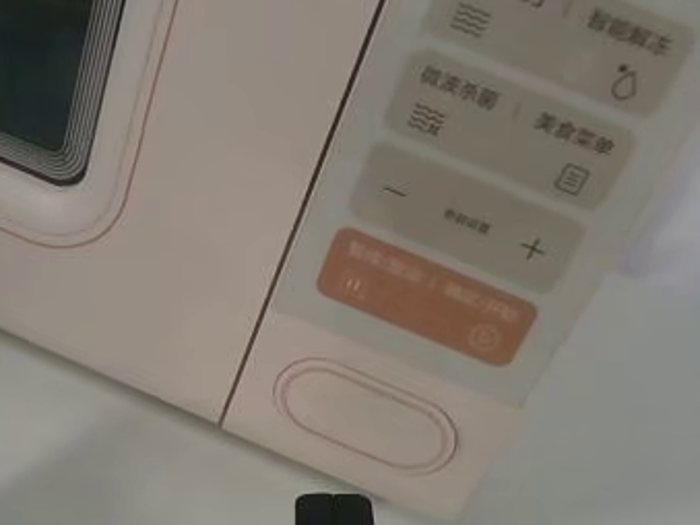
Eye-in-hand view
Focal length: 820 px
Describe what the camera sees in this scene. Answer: A pale pink microwave sits tilted in the view on a light surface, with part of its dark door window at the upper left. Its control panel on the right has grey-beige keys with Chinese labels and an orange key, with a blank pill-shaped button below. A black gripper tip shows at the bottom edge.
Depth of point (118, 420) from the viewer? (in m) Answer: 0.267 metres
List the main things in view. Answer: Microwave, door window, control panel, pill-shaped button, light surface, black gripper tip
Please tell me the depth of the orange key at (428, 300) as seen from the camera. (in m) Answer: 0.230 metres
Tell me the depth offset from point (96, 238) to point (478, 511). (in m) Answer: 0.060 metres
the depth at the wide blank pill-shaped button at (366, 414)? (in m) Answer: 0.252 metres
